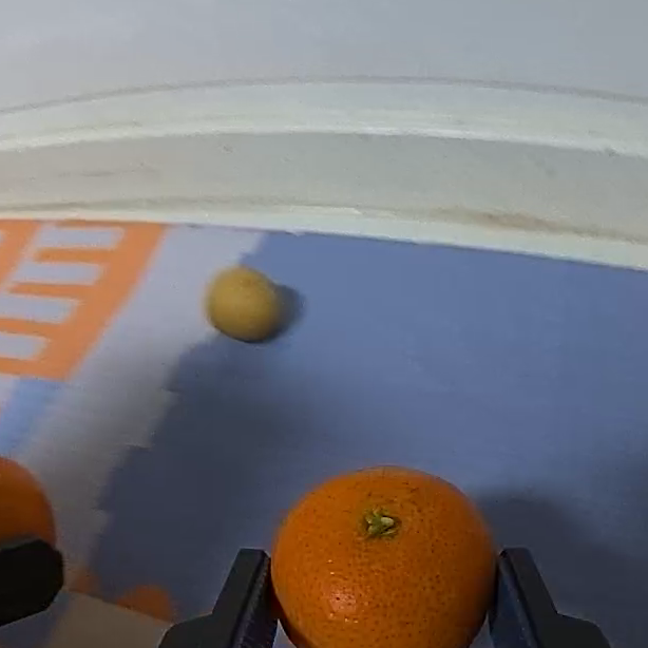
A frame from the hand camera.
The small dull yellow fruit @ <246, 305> — how wide is it in reality? 3.1 centimeters
